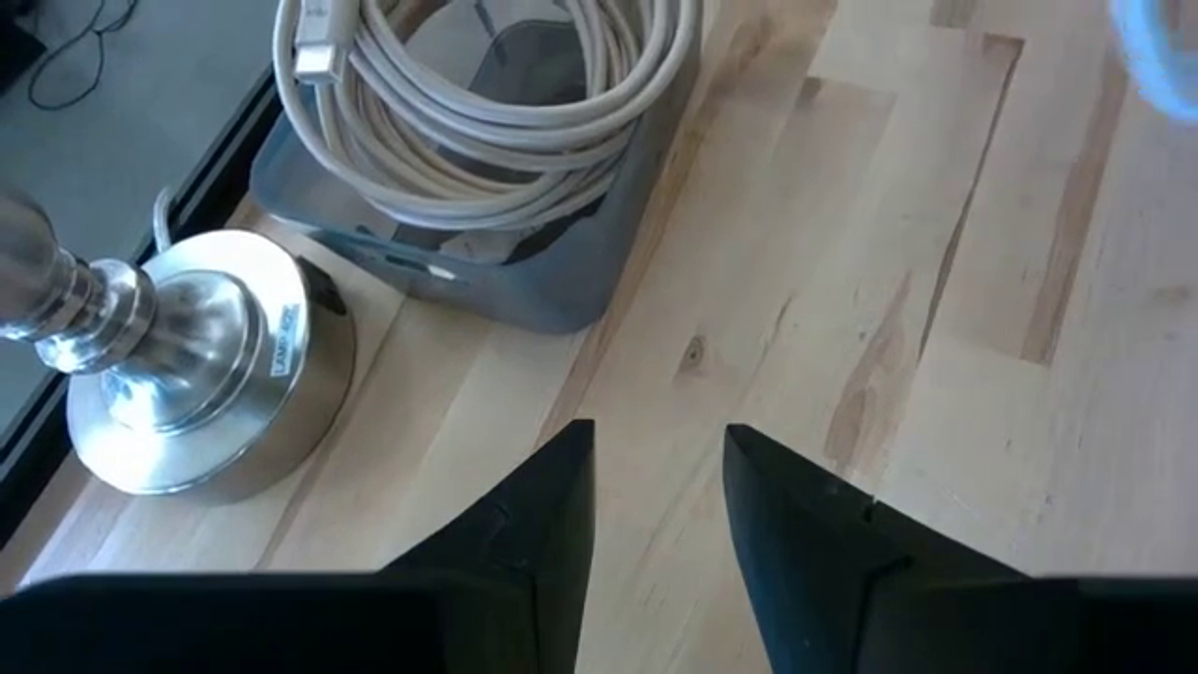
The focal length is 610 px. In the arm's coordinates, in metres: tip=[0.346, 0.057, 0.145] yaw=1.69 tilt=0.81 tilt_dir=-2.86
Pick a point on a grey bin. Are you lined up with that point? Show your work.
Grey bin: pixel (547, 291)
Spot straight below the gripper: (692, 548)
Error right in the picture ~ -0.049 m
Error up in the picture ~ 0.090 m
Picture right, in the arm's axes = (cos(yaw), sin(yaw)) = (cos(1.69), sin(1.69)) = (-0.119, 0.993)
Picture up, in the arm's axes = (-sin(yaw), cos(yaw)) = (-0.993, -0.119)
Move = error right * picture right + error up * picture up = -0.049 * (-0.119, 0.993) + 0.090 * (-0.993, -0.119) = (-0.084, -0.059) m
Target = tip + move = (0.346, 0.057) + (-0.084, -0.059) = (0.262, -0.002) m
Length of the move = sqrt((-0.084)**2 + (-0.059)**2) = 0.103 m
Lined up (within 0.02 m)? 0.103 >= 0.02, so no
